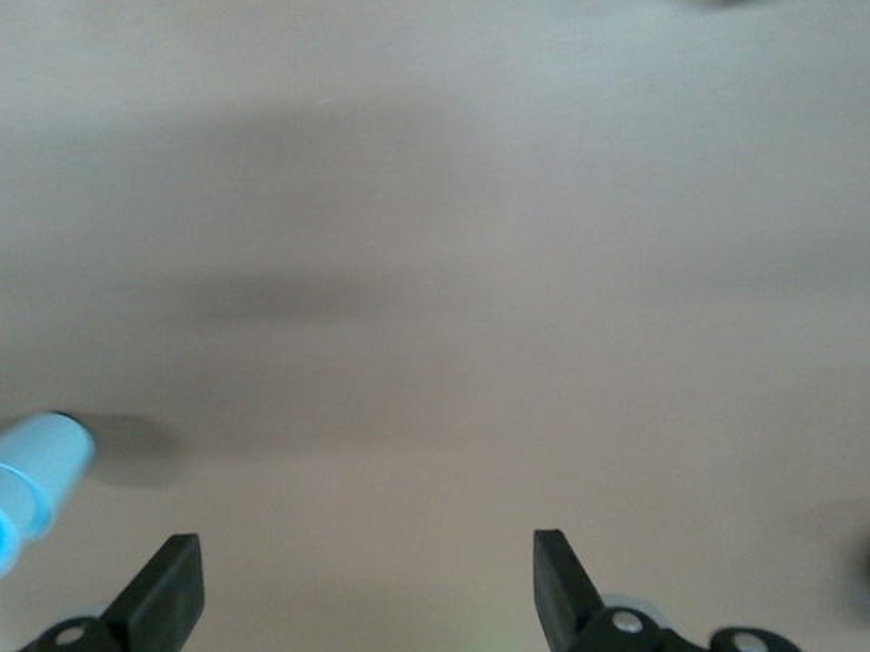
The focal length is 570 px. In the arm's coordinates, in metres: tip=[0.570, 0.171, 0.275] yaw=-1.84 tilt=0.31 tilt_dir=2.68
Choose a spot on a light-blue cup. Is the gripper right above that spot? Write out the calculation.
Light-blue cup: pixel (2, 497)
Where the gripper would land: (411, 260)
Offset right in the image ≈ -0.277 m
Offset up in the image ≈ -0.136 m
Image right, in the arm's axes = (cos(yaw), sin(yaw)) = (cos(-1.84), sin(-1.84)) = (-0.266, -0.964)
Image up, in the arm's axes = (-sin(yaw), cos(yaw)) = (0.964, -0.266)
Move = offset right · image right + offset up · image up = -0.277 · (-0.266, -0.964) + (-0.136) · (0.964, -0.266) = (-0.057, 0.303) m
Target = tip + move = (0.570, 0.171) + (-0.057, 0.303) = (0.513, 0.474) m
Length of the move = √((-0.057)² + 0.303²) = 0.308 m
Lined up (within 0.02 m)? 0.308 ≥ 0.02, so no
